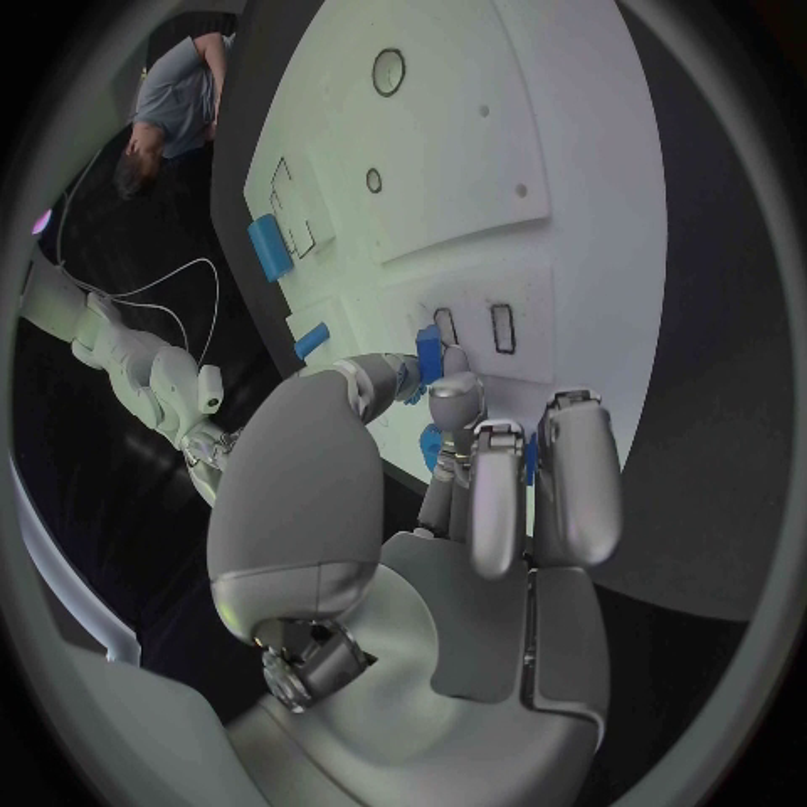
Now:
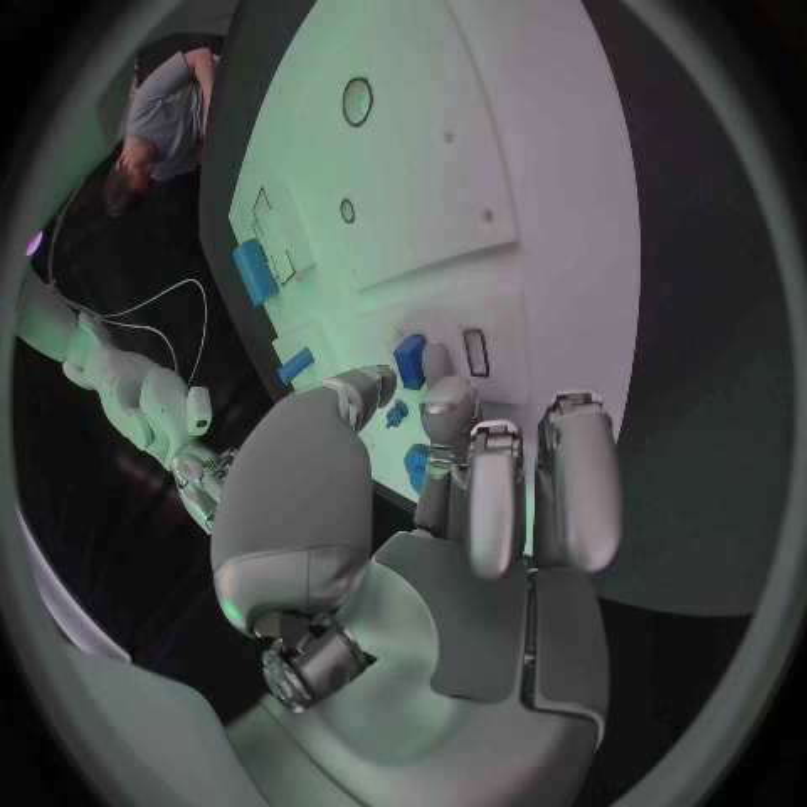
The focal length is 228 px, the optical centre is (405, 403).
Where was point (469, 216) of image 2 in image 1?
[502, 189]
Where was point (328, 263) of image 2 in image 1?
[350, 235]
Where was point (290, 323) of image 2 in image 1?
[305, 298]
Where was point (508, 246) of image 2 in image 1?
[540, 222]
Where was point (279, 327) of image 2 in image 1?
[294, 302]
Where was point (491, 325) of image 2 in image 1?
[520, 300]
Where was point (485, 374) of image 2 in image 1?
[510, 350]
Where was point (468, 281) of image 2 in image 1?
[497, 256]
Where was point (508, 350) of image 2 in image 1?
[536, 327]
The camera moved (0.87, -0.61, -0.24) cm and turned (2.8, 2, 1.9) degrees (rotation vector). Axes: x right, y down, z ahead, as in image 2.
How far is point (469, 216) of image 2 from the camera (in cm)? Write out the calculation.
In image 1: (502, 189)
Lens distortion: too large to triangulate
Depth by eye ≈ 8.1 cm
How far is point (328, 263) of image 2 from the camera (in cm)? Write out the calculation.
In image 1: (350, 235)
Lens distortion: too large to triangulate
Depth by eye ≈ 15.5 cm
